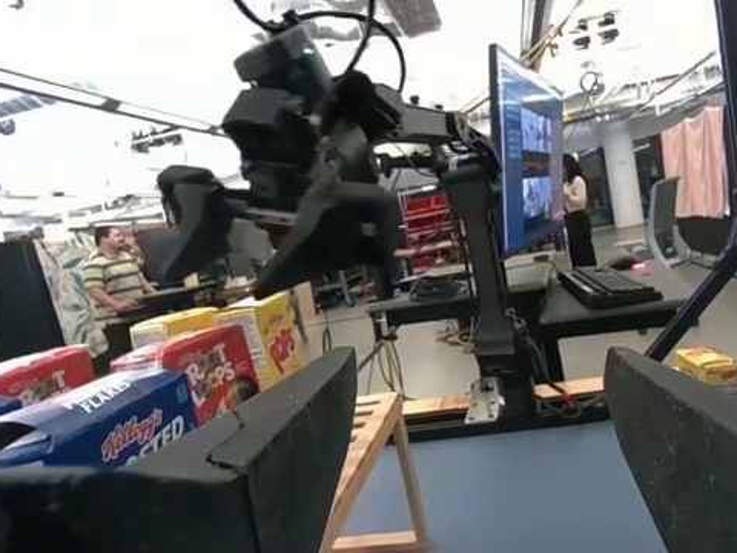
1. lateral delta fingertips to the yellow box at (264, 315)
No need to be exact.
Left: 16 cm
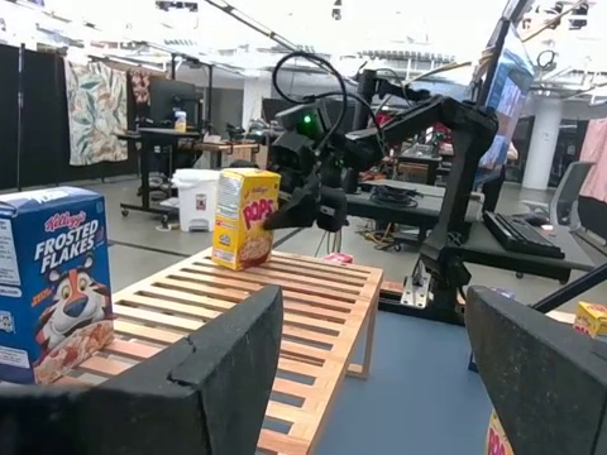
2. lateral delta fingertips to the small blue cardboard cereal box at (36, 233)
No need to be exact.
Left: 20 cm
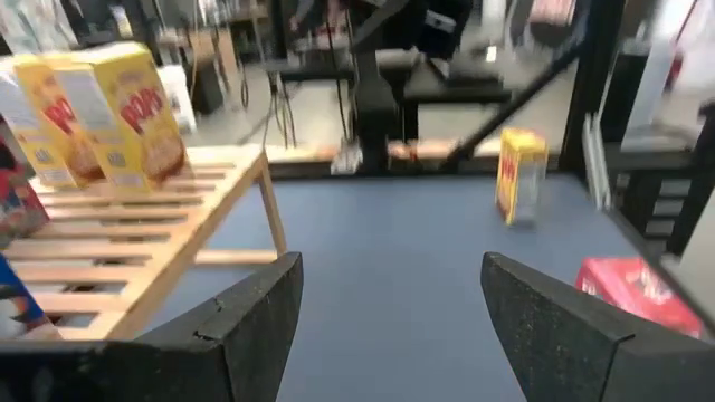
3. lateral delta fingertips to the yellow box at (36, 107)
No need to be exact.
Left: 31 cm
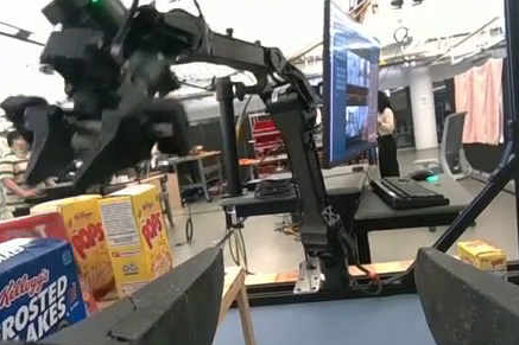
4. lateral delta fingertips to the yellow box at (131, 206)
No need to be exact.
Left: 17 cm
